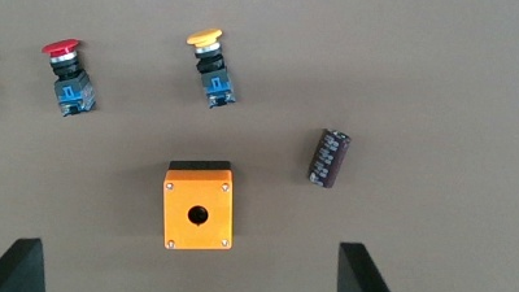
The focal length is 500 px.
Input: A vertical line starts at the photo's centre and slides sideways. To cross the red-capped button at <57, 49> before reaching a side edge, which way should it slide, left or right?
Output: Left
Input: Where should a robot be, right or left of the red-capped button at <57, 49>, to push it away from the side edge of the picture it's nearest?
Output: Left
